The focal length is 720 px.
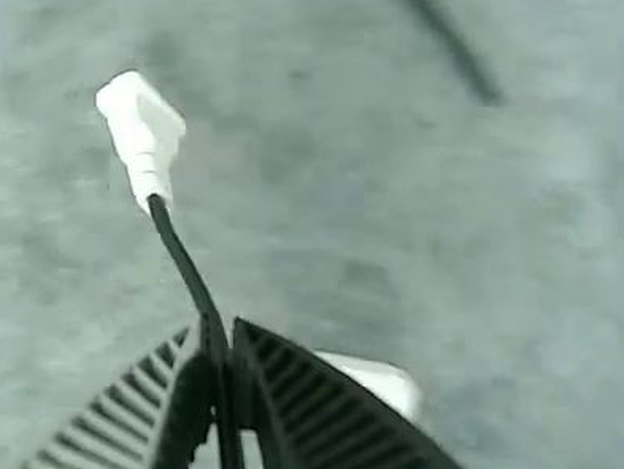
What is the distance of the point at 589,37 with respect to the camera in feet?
0.670

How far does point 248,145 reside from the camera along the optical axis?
0.195 metres

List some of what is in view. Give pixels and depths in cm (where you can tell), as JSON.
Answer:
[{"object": "thin black cable", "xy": [186, 271]}, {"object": "grey felt-covered bench", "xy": [604, 302], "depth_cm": 22.2}]

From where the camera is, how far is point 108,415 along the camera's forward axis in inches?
3.83

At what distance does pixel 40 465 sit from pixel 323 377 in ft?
0.134

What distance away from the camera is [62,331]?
198mm

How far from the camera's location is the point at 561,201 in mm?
213

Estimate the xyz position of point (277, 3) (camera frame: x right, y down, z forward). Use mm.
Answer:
(-9, -61, 189)

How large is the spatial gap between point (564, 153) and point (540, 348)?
0.059m

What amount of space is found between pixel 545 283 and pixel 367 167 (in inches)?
2.54

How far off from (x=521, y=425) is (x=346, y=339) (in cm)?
6.2

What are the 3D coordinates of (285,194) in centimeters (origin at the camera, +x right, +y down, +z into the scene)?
(-0.7, -1.1, 20.0)

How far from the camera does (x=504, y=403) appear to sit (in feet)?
0.736

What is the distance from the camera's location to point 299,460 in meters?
0.092

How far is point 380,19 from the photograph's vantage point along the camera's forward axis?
0.637 feet
